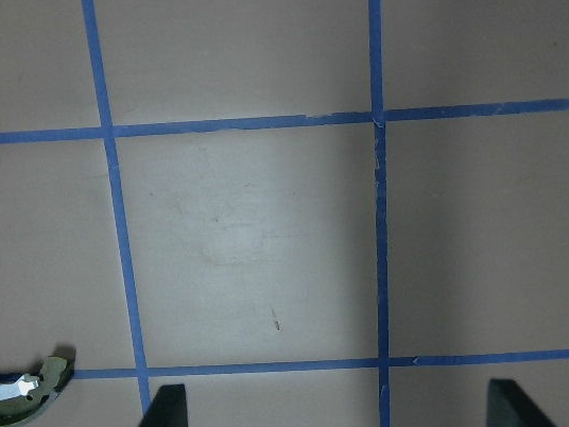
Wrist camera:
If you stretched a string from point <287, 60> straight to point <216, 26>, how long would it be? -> Approximately 0.066 m.
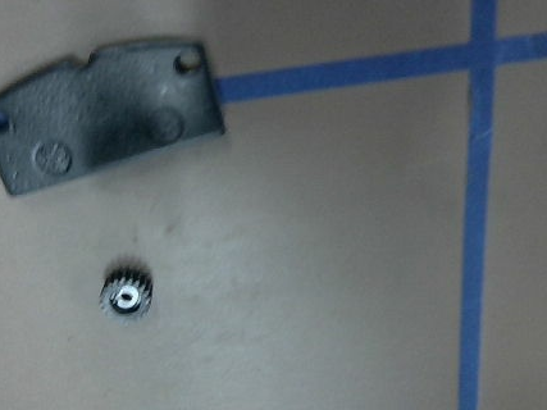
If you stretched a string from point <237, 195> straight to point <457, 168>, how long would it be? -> Approximately 0.093 m.
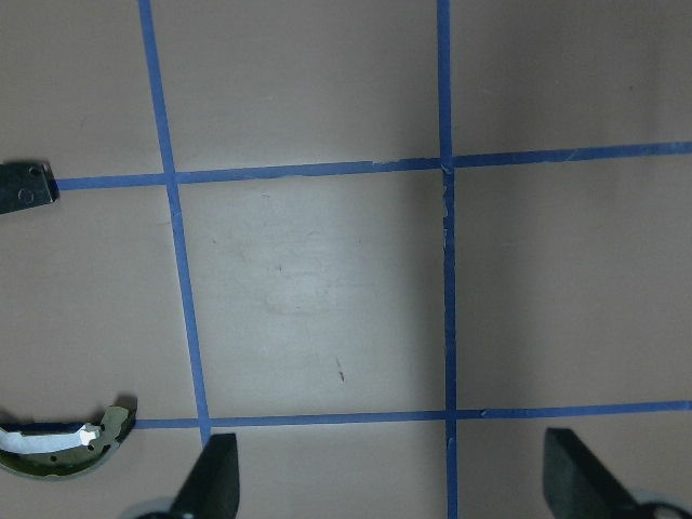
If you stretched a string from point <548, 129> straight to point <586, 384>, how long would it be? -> Approximately 0.238 m.
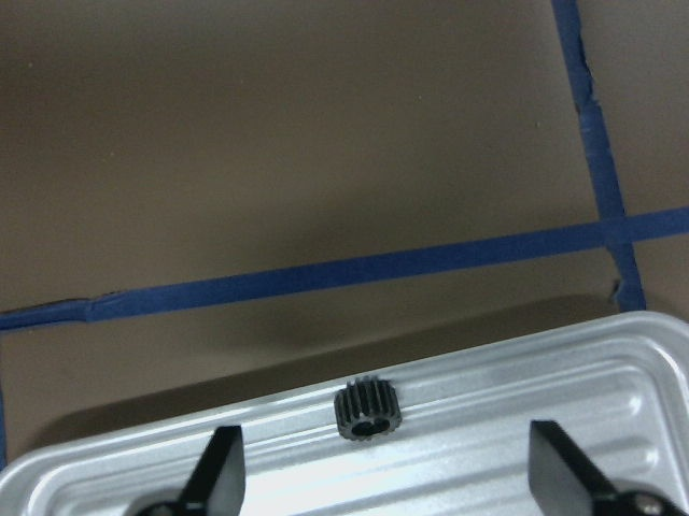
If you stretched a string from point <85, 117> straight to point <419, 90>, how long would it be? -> Approximately 0.134 m.
